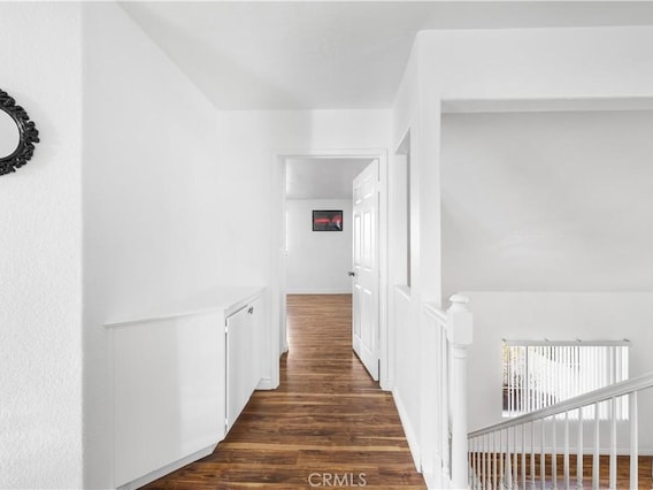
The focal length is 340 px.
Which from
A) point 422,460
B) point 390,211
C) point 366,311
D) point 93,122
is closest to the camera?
point 93,122

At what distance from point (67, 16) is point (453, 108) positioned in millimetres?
1838

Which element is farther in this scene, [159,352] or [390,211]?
[390,211]

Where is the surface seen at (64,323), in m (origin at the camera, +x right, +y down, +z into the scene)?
(-1.11, 0.33, 1.46)

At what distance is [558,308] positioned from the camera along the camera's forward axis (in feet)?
11.8

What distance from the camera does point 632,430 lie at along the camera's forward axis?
1.39m

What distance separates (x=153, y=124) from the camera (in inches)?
78.6

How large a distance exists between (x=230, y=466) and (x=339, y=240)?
6.34 metres

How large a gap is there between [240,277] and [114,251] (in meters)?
1.29

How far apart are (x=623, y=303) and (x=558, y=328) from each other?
0.76 metres

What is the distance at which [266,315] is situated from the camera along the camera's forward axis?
2.86 meters

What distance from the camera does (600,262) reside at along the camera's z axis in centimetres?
302

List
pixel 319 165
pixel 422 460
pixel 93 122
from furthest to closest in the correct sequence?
pixel 319 165 > pixel 422 460 > pixel 93 122

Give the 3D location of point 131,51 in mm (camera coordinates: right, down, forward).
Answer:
(-999, -995, 1765)

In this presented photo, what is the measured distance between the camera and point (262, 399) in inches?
105

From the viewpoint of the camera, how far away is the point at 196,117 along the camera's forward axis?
253 cm

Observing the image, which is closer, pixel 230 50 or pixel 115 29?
pixel 115 29

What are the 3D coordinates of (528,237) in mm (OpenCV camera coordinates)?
(1672, -61, 2760)

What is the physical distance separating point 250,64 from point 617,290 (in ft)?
13.7

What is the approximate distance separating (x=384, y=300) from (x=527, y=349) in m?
2.02

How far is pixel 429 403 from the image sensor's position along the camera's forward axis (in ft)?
5.72

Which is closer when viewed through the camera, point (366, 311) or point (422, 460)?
point (422, 460)

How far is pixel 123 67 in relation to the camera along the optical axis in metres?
1.72
